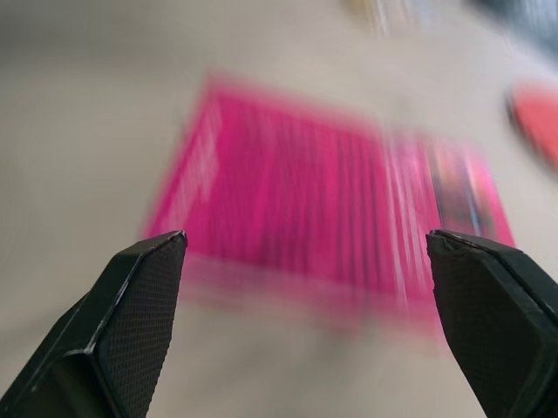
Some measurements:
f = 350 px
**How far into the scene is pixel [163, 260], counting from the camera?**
3.3 inches

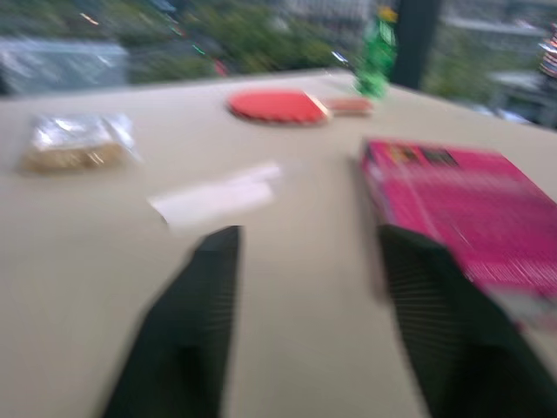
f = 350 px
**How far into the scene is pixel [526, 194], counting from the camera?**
11.8 inches

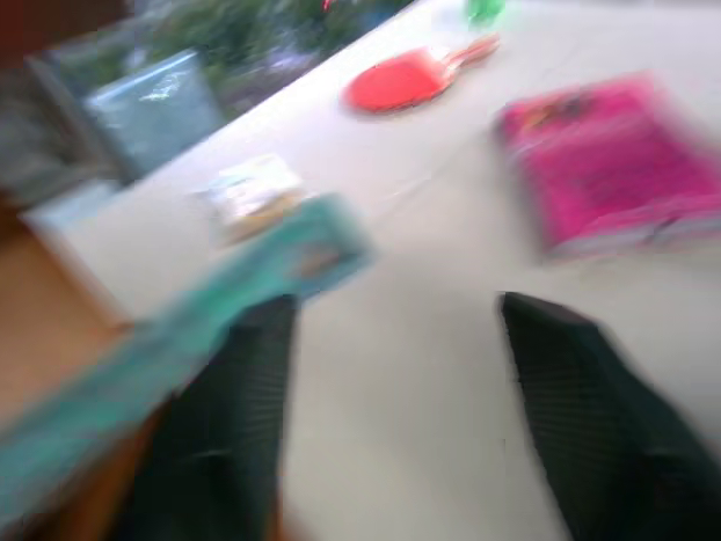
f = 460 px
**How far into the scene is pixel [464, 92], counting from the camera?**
25.4 inches

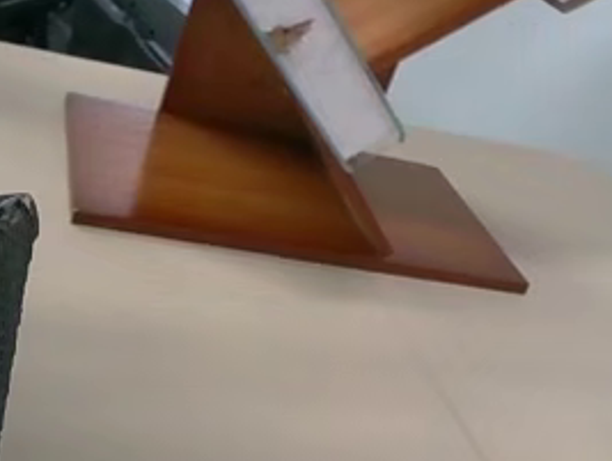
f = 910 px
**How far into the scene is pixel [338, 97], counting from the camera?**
16.7 inches

